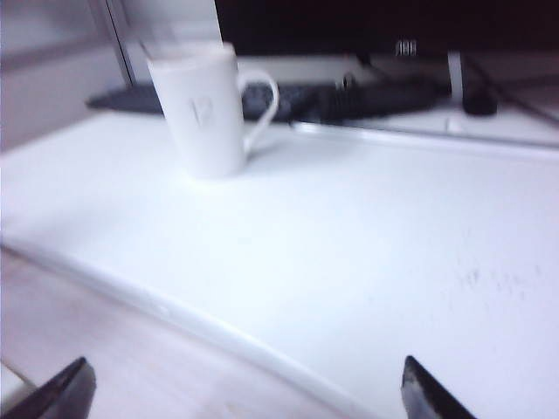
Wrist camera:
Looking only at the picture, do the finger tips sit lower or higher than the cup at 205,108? lower
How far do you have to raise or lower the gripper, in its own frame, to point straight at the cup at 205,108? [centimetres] down: 3.5 cm
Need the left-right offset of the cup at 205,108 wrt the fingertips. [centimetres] left: 7.2 cm
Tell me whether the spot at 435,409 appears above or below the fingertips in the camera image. below
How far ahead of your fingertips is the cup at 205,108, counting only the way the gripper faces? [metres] ~0.307 m
